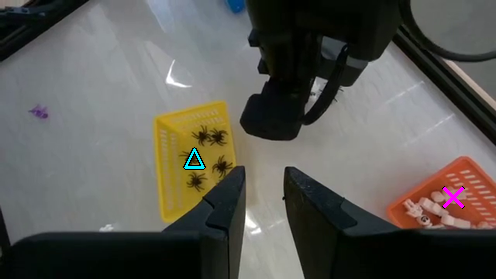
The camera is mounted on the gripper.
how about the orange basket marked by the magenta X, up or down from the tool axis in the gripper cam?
Down.
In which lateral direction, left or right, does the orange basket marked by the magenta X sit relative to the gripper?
Right.
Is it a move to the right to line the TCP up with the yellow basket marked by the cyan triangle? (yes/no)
No.
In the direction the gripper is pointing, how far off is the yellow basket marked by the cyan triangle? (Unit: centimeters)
Approx. 26.7 centimeters.
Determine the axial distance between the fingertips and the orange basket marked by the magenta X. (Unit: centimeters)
Approx. 17.0 centimeters.
